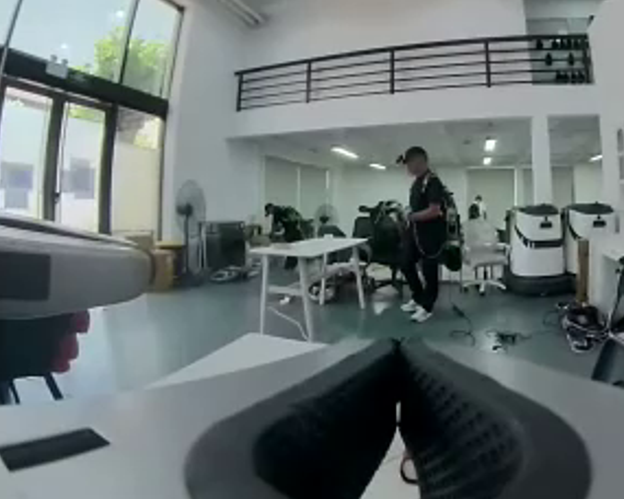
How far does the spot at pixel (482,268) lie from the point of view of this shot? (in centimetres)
386.1 centimetres
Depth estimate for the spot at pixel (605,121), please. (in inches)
110.6 inches
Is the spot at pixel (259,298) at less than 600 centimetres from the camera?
Yes
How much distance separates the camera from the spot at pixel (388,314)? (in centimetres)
330.9 centimetres
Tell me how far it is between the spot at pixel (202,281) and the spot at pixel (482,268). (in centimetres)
380.1 centimetres
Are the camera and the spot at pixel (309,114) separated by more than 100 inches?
Yes
